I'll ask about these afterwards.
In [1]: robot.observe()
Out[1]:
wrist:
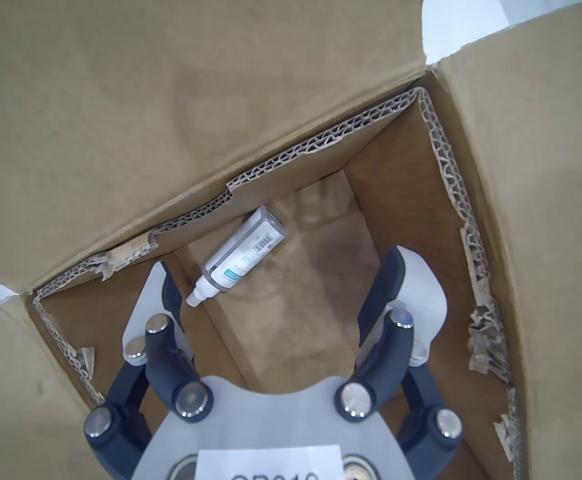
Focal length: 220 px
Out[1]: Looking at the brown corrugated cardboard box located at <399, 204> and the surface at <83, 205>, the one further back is the brown corrugated cardboard box located at <399, 204>.
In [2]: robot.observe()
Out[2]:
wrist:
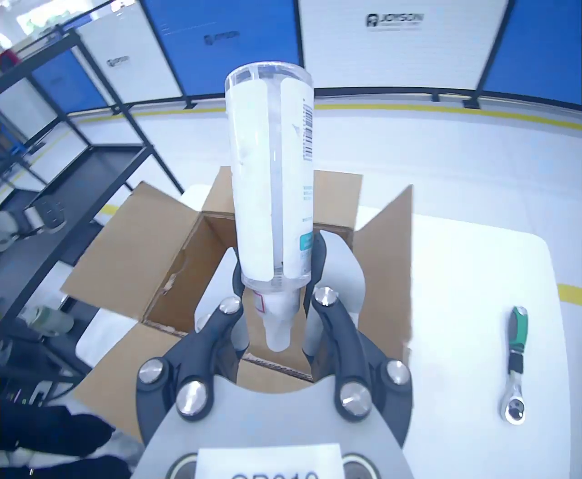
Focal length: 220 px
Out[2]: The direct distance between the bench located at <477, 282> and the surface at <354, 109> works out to 208.9cm.
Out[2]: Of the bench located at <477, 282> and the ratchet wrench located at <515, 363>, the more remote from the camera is the bench.
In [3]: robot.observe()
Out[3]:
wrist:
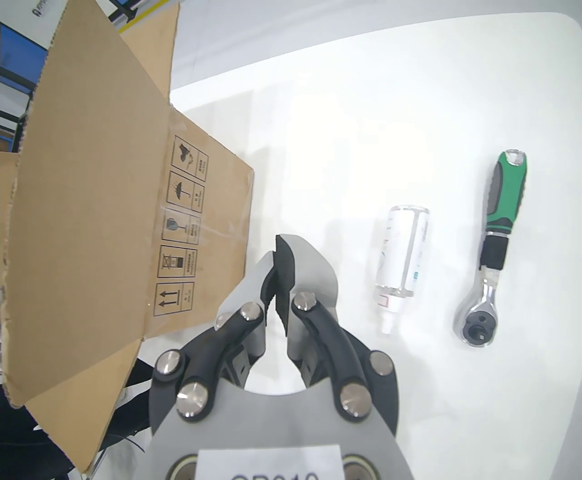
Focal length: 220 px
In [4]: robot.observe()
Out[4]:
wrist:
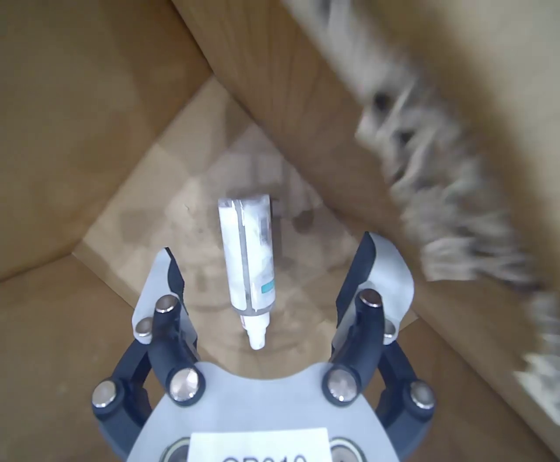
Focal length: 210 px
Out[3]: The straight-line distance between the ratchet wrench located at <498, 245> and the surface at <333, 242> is 17.2cm.
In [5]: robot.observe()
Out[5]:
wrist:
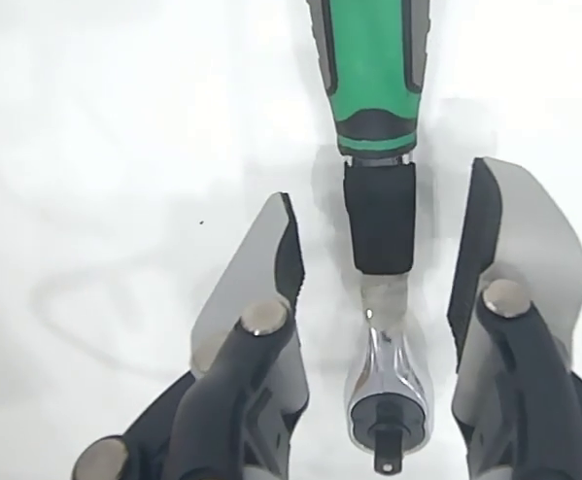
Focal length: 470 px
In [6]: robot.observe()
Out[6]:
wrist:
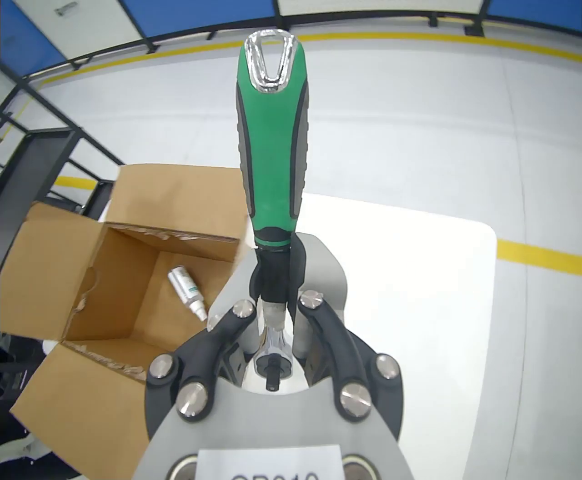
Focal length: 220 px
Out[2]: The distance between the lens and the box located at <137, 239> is 36.9cm.
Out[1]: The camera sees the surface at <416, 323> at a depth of 7.8cm.
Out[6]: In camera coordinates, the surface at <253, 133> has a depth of 8.2cm.
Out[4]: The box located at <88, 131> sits 10.4cm from the camera.
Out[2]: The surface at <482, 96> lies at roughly 170.8cm from the camera.
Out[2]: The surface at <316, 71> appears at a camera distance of 203.2cm.
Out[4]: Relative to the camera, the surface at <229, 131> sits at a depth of 16.4cm.
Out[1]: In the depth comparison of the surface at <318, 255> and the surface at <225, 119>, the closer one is the surface at <225, 119>.
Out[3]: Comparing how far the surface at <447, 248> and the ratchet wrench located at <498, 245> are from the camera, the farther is the surface at <447, 248>.
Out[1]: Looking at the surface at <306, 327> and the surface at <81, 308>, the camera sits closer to the surface at <81, 308>.
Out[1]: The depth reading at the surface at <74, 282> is 12.9cm.
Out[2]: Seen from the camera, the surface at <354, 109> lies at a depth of 202.2cm.
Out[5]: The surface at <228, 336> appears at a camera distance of 9.1cm.
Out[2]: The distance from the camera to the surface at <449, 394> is 34.5cm.
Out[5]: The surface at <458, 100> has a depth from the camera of 12.3cm.
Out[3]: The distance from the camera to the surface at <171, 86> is 155.3cm.
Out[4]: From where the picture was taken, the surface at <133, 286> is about 20.8cm away.
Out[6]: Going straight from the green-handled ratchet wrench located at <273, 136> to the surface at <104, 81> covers 331.6cm.
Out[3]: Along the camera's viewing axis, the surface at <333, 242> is 29.6cm out.
